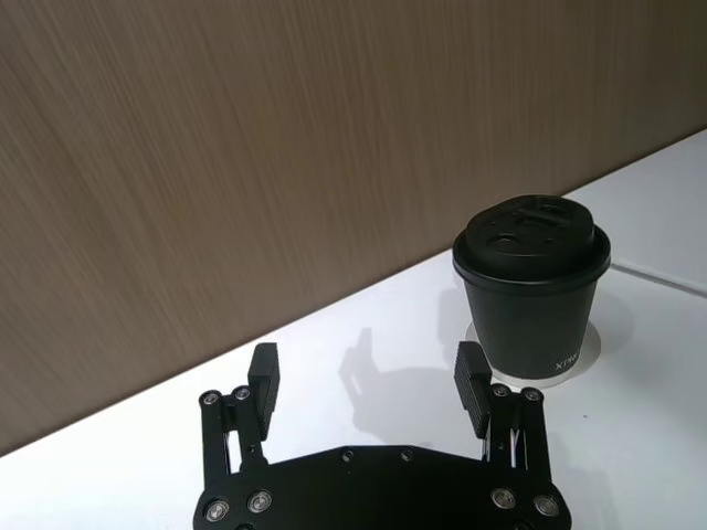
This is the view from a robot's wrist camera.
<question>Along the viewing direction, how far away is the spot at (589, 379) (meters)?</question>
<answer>0.29 m</answer>
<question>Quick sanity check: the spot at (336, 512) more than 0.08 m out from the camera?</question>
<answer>Yes</answer>
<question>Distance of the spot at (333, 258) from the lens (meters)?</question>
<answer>0.41 m</answer>
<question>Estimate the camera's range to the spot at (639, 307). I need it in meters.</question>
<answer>0.33 m</answer>
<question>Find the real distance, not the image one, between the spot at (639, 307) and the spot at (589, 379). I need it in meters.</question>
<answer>0.09 m</answer>
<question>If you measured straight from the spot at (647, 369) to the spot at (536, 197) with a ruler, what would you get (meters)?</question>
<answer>0.14 m</answer>
